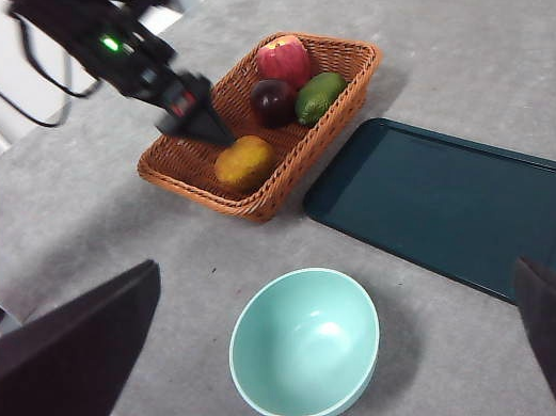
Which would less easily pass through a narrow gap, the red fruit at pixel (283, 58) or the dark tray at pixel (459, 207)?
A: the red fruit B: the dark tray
B

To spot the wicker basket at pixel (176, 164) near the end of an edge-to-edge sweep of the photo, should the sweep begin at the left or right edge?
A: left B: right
B

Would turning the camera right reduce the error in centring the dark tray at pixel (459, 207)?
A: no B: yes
B

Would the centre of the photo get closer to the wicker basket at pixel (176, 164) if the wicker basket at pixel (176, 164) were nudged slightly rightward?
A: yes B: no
A

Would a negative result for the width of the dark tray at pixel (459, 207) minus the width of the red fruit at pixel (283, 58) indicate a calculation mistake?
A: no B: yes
B

